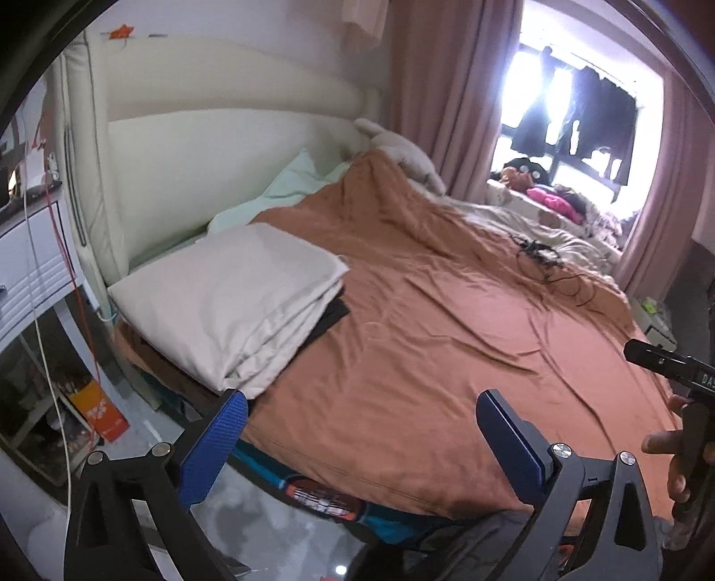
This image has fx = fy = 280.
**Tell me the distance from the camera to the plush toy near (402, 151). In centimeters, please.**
97.9

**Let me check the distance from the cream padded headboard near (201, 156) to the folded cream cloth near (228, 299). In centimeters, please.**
53.9

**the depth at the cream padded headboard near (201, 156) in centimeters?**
58.3

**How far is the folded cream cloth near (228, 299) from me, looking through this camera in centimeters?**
34.9

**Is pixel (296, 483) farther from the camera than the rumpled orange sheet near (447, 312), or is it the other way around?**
rumpled orange sheet near (447, 312)

